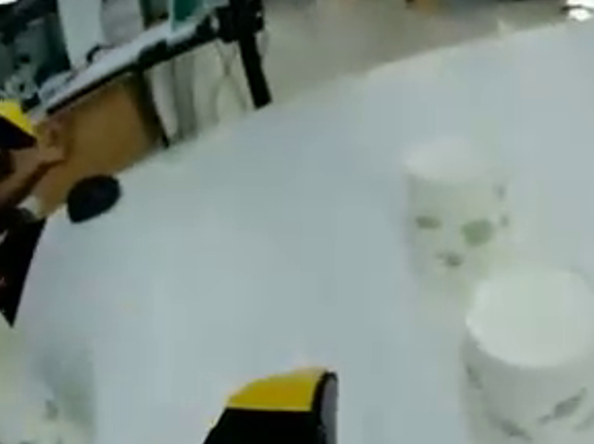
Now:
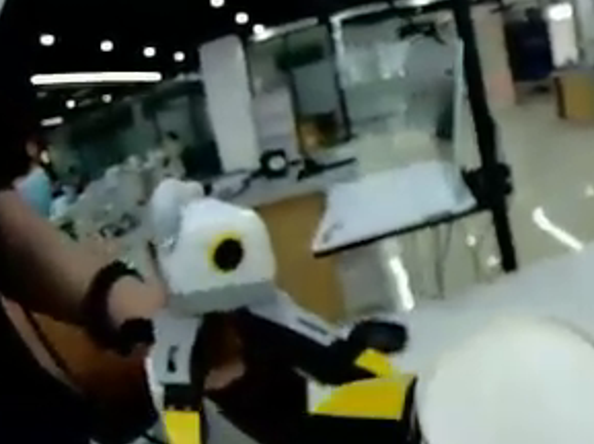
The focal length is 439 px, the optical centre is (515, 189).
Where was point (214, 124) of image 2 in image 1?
[66, 37]
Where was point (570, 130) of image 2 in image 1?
[415, 12]
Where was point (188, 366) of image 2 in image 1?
moved
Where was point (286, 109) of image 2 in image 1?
[136, 10]
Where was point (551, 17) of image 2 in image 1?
out of view
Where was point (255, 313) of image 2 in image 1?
moved
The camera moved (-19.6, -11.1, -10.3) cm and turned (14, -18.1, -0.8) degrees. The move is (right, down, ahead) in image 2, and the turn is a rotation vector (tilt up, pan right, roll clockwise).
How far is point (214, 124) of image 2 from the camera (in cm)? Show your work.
Same point in image 1: (66, 37)
Lens distortion: too large to triangulate
Estimated depth ~ 531.6 cm
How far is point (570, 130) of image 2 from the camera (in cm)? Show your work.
Same point in image 1: (415, 12)
Lens distortion: too large to triangulate
Estimated depth ~ 544.9 cm
